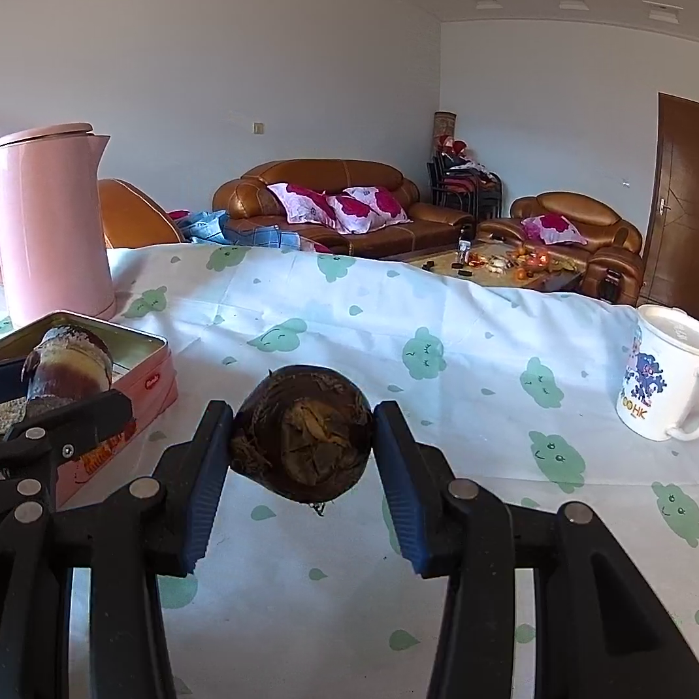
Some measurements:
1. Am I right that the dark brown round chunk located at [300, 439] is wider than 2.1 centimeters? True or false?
True
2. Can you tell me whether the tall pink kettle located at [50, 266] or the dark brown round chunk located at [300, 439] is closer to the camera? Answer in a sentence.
Comparing how far the tall pink kettle located at [50, 266] and the dark brown round chunk located at [300, 439] are from the camera, the nearer is the dark brown round chunk.
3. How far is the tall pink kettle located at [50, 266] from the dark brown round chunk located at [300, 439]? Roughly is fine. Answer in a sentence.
The real-world distance between the tall pink kettle located at [50, 266] and the dark brown round chunk located at [300, 439] is approximately 38 centimeters.
